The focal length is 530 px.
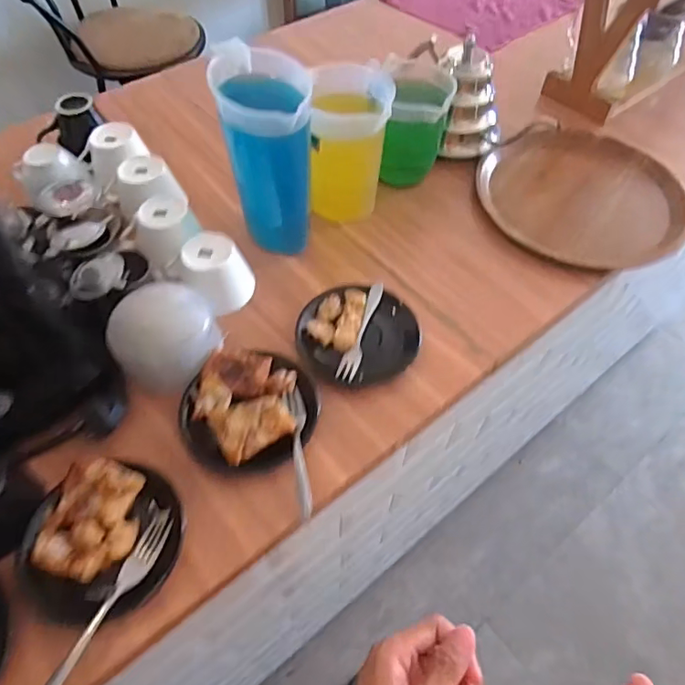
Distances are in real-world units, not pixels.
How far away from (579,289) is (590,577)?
1111 mm

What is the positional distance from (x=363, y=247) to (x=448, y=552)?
0.99 meters

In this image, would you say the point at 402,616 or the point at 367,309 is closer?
the point at 367,309

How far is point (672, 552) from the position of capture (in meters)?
1.44

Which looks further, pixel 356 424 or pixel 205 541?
pixel 356 424

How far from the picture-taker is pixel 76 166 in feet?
2.37

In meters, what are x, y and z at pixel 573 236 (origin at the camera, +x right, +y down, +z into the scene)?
(0.318, -0.147, 0.725)

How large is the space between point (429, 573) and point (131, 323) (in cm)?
110.2

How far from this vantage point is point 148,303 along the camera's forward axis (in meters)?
0.56

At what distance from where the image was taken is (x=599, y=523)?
59.25 inches

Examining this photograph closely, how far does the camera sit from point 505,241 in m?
0.72

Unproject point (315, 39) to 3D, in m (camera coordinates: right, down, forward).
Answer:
(-0.054, -0.605, 1.050)

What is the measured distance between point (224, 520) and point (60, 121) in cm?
61.9

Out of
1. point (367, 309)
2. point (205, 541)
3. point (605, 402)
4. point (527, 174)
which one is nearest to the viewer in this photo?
point (205, 541)

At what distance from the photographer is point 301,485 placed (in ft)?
1.63

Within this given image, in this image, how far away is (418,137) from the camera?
701 millimetres

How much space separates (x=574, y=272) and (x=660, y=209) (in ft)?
0.63

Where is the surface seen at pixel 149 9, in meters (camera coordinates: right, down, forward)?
(-0.585, -1.008, 1.590)

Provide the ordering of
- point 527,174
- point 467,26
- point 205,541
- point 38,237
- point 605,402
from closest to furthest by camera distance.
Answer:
point 205,541, point 38,237, point 527,174, point 467,26, point 605,402

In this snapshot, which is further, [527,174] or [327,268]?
[527,174]

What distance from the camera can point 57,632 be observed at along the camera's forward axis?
447 mm

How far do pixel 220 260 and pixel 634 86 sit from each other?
0.86m

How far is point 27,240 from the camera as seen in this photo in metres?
0.68
